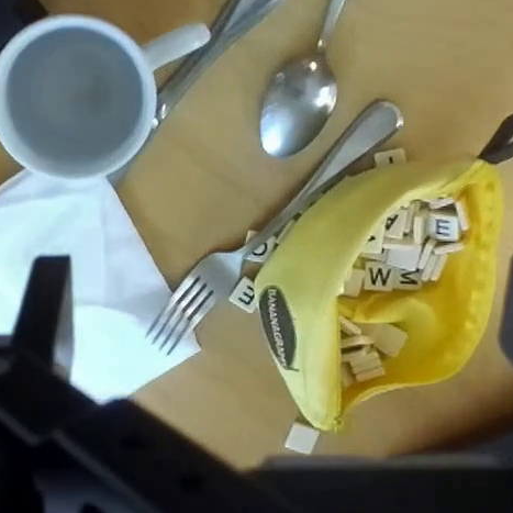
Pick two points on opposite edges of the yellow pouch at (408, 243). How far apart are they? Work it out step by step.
Physical span: about 12.8 cm
Edge pixels: (374, 169), (464, 363)
Span in the image = sqrt((464 - 374)^2 + (363 - 169)^2) = 214 px
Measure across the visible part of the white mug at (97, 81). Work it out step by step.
Physical span: about 7.9 cm
Edge pixels: (90, 178), (102, 19)
Span in the image = sqrt((102 - 90)^2 + (178 - 19)^2) = 159 px
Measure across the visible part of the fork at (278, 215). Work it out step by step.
Physical span: about 21.1 cm
Edge pixels: (149, 341), (393, 104)
Span in the image = sqrt((393 - 149)^2 + (341 - 104)^2) = 340 px
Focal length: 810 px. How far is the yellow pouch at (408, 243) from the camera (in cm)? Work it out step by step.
Distance = focal length * physical span / span in the image = 810 * 12.8 / 214 = 48.4 cm
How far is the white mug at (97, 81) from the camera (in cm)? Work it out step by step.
Distance = focal length * physical span / span in the image = 810 * 7.9 / 159 = 40.2 cm
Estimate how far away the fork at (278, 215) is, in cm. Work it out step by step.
Distance = focal length * physical span / span in the image = 810 * 21.1 / 340 = 50.3 cm
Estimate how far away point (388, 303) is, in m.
0.50
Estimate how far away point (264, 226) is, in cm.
50.9
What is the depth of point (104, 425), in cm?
9.4
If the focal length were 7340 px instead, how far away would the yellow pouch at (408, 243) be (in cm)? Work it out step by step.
Distance = focal length * physical span / span in the image = 7340 * 12.8 / 214 = 439.0 cm
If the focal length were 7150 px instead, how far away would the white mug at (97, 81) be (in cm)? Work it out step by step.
Distance = focal length * physical span / span in the image = 7150 * 7.9 / 159 = 355.3 cm
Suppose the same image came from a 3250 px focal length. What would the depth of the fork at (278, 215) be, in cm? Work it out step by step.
Distance = focal length * physical span / span in the image = 3250 * 21.1 / 340 = 201.7 cm
